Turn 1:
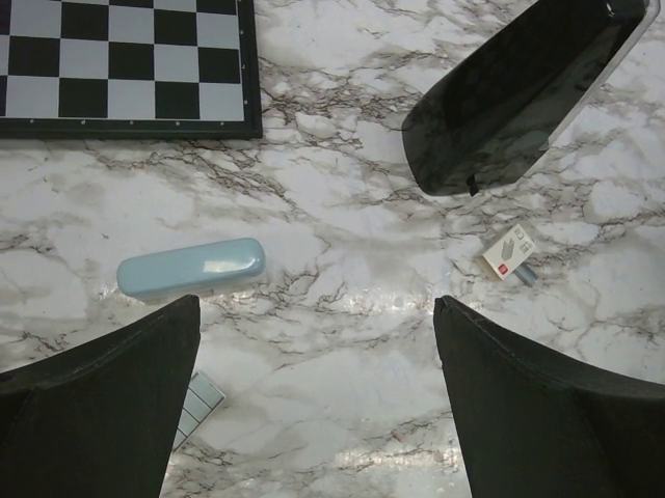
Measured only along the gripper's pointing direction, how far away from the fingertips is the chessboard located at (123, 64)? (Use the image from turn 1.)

About 10.1 inches along the axis.

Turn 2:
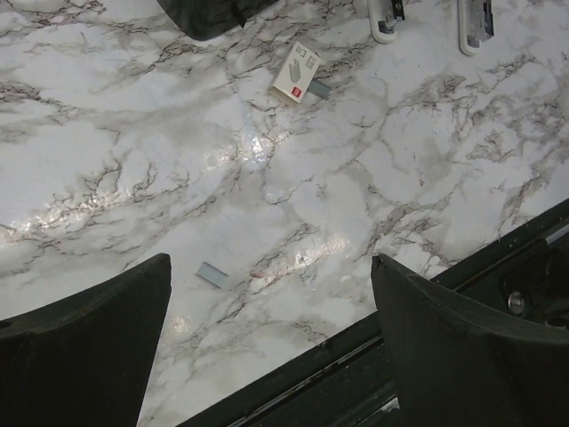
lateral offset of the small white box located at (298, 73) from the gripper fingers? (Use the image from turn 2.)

0.7 inches right.

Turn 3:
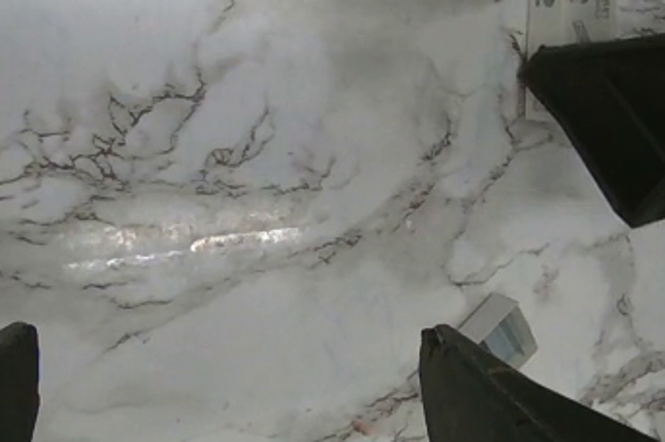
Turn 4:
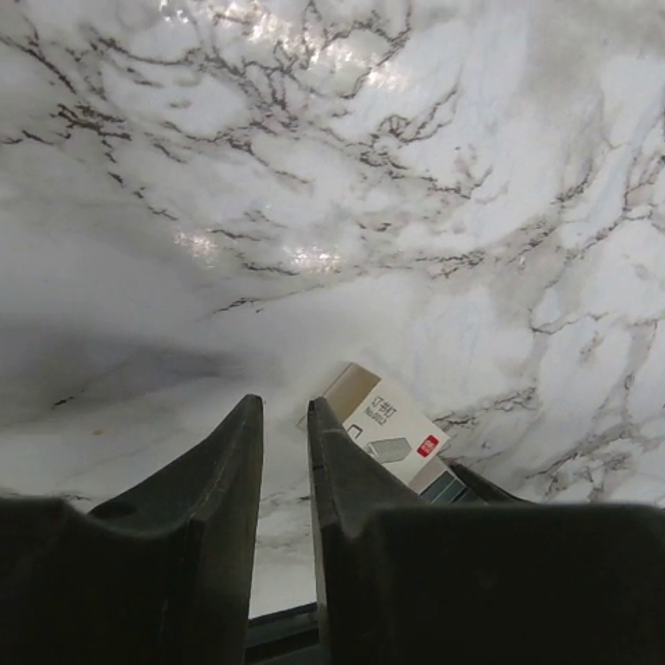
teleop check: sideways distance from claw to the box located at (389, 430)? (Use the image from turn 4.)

It's 1.4 inches right.

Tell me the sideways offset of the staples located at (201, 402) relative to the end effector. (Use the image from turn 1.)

Estimate: 3.8 inches left.

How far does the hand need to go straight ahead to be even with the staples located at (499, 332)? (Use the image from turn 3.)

About 3.9 inches along the axis.

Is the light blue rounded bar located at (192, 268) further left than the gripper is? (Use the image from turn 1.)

Yes.

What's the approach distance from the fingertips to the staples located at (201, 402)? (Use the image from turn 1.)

Roughly 1.2 inches.

